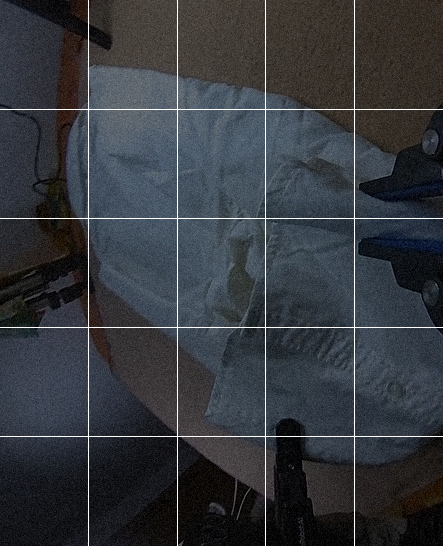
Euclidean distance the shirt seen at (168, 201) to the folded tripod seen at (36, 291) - 12.6 inches
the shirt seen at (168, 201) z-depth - 10.5 inches
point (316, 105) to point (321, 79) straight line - 0.6 inches
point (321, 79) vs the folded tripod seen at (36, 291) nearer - Point (321, 79)
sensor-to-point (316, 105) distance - 6.2 inches
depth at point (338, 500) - 13.7 inches
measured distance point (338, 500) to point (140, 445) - 43.0 inches
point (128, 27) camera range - 9.0 inches
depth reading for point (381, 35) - 4.6 inches
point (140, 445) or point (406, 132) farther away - Point (140, 445)
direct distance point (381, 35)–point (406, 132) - 2.1 inches
